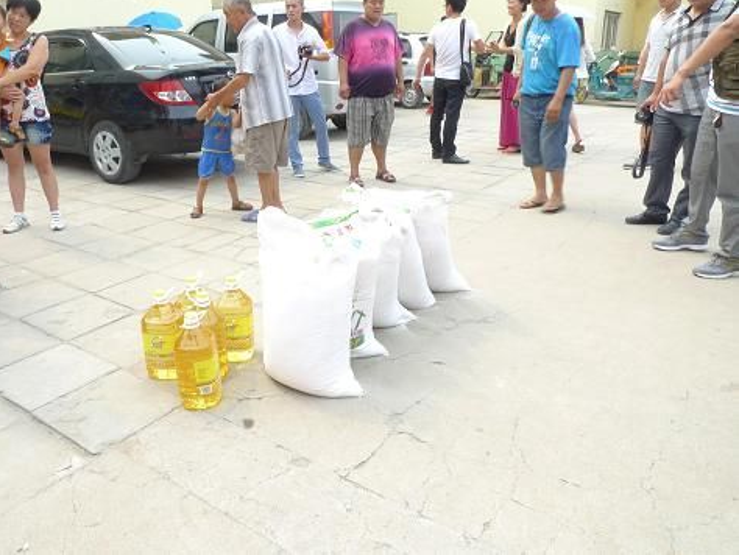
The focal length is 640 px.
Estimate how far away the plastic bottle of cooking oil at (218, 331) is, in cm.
271.5
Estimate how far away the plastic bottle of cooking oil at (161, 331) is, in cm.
270.8
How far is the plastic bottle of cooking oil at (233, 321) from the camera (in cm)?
287.1
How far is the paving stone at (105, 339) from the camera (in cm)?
312.7
